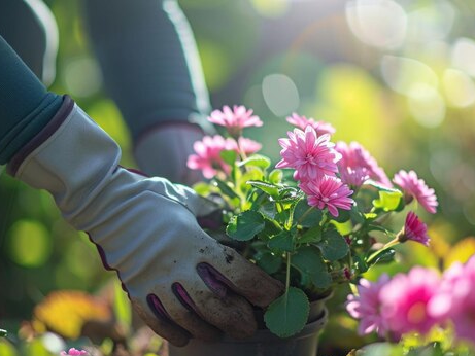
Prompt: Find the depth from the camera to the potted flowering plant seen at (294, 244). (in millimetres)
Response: 844 mm or so.

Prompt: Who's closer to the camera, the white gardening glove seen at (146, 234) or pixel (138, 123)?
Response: The white gardening glove seen at (146, 234), I think.

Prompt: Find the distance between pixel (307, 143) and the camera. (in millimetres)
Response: It's roughly 814 mm from the lens.

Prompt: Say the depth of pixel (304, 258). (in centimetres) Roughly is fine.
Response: Approximately 84 cm.

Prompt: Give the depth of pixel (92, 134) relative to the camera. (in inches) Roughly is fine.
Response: It's roughly 34 in from the lens.

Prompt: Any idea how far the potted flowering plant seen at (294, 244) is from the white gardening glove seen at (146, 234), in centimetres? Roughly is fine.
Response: The distance is about 11 cm.

